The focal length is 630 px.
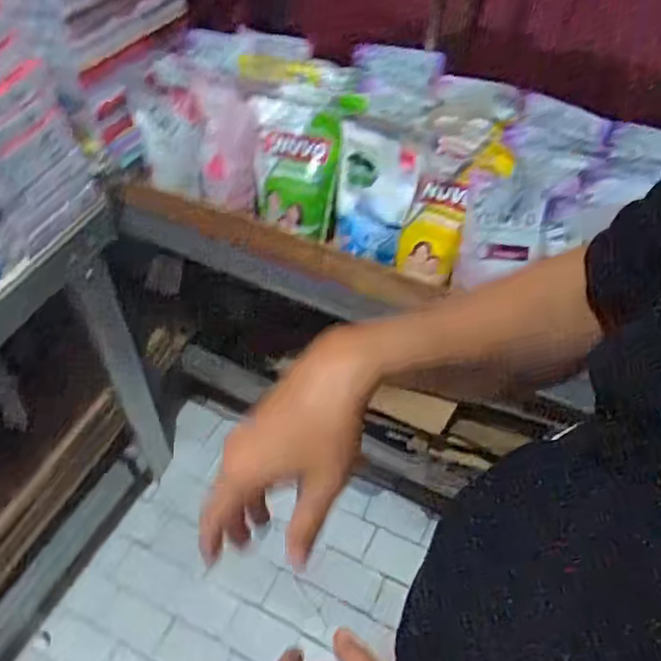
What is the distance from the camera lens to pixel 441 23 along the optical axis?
43.62 inches

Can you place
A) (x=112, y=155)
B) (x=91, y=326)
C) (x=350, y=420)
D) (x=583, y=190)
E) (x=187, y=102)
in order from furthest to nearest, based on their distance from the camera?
(x=91, y=326) > (x=112, y=155) > (x=187, y=102) > (x=583, y=190) > (x=350, y=420)

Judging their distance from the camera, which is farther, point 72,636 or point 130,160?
point 72,636

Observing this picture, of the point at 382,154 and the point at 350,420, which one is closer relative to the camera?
the point at 350,420

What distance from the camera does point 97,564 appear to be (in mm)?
1395

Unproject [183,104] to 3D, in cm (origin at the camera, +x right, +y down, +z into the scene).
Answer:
(-20.9, -31.8, 90.0)

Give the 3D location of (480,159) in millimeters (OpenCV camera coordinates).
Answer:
(185, -211, 798)

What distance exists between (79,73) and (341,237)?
459mm

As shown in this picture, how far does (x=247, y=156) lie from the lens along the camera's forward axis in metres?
0.918

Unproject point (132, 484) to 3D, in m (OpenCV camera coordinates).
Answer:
(-0.464, 0.361, 1.447)

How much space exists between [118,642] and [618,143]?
4.343ft

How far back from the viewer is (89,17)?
0.932m

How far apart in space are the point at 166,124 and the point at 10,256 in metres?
0.295

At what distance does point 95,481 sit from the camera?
135.3 centimetres

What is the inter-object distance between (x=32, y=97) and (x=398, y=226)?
1.733 ft

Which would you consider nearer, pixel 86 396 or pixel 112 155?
pixel 112 155

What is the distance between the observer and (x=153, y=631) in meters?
1.356

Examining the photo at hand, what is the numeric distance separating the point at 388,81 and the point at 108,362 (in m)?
0.749

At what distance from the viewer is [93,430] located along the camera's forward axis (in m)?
1.296

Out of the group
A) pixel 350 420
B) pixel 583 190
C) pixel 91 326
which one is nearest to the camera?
pixel 350 420

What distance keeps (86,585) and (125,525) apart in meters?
0.151

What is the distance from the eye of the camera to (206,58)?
41.73 inches

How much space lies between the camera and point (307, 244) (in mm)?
920
